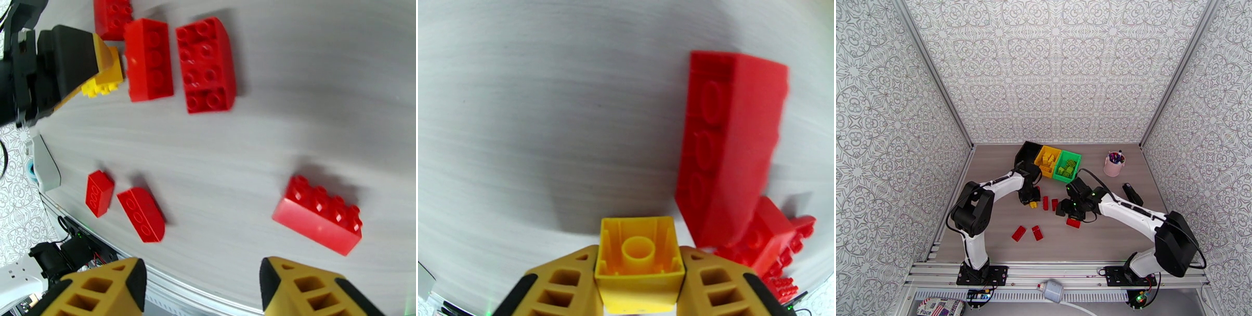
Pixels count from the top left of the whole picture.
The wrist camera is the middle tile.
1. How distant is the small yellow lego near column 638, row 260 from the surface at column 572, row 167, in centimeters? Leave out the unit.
4.3
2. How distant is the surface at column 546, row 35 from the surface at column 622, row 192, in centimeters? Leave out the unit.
6.8
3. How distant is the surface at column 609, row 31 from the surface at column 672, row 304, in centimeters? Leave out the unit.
10.8
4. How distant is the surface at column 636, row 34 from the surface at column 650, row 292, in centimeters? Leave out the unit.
9.2
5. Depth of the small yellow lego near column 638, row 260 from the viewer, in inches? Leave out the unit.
2.9
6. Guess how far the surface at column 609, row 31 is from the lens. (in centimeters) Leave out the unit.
6.3
